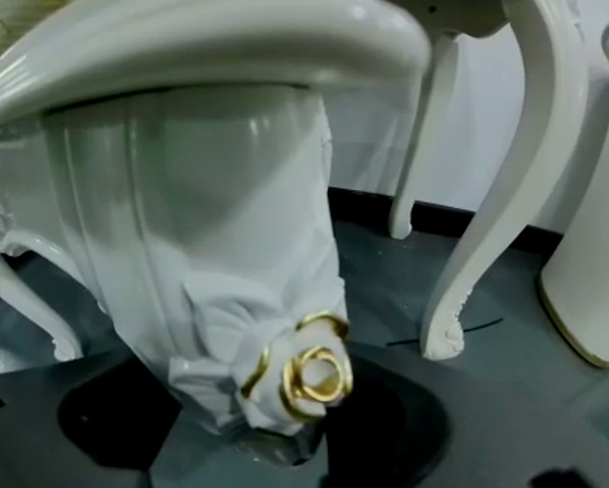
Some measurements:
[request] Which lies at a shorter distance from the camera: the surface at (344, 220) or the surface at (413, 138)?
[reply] the surface at (413, 138)
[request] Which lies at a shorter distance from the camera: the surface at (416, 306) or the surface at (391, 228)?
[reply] the surface at (416, 306)
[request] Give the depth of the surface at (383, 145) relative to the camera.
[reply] 0.620 metres
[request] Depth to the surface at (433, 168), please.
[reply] 0.618 metres
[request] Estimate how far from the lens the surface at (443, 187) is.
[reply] 0.660 metres
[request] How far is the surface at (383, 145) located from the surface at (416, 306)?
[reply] 0.431 metres
